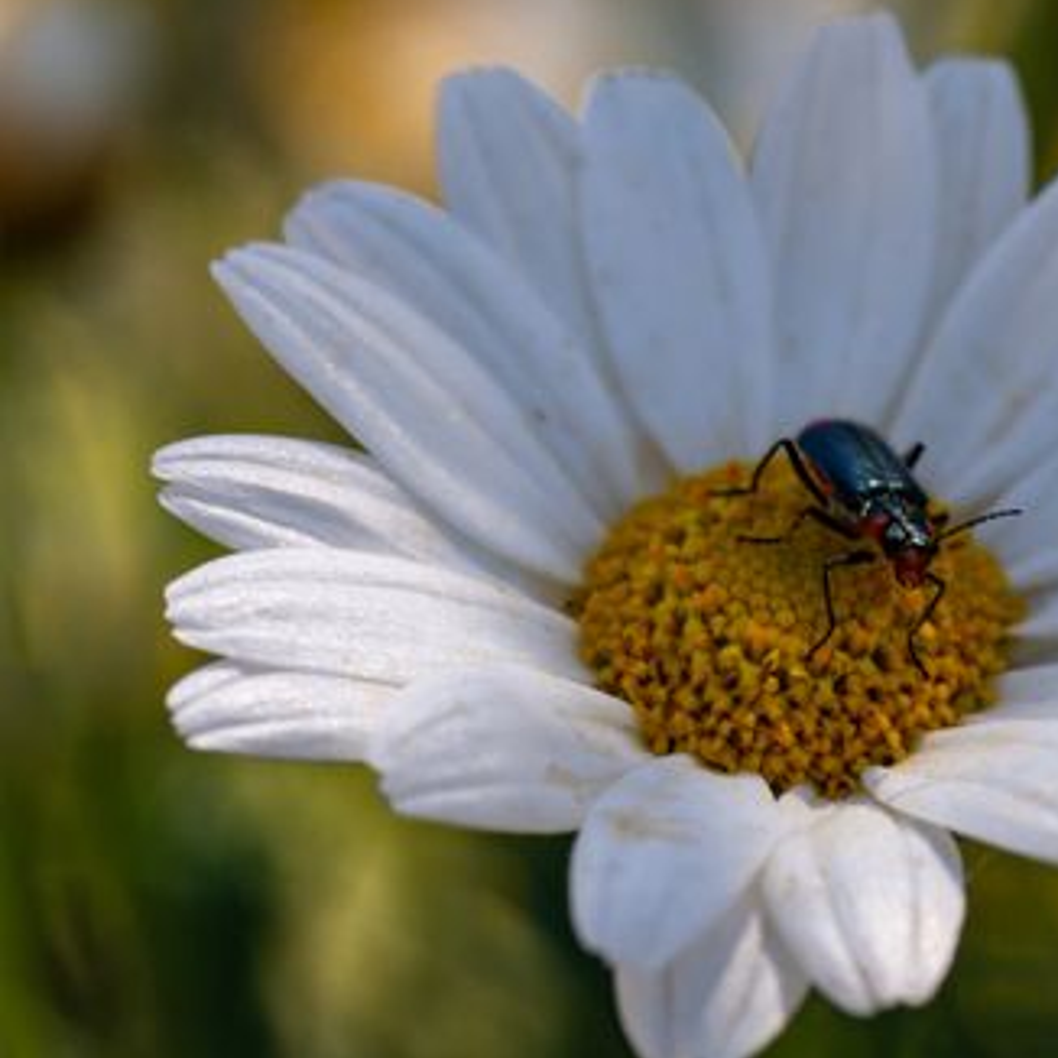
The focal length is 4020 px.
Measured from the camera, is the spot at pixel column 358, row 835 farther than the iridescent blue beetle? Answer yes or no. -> Yes.
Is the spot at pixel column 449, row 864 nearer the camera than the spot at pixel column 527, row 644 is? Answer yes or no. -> No.
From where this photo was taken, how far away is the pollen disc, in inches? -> About 5.3 inches.
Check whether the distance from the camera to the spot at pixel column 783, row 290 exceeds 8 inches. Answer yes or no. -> No.
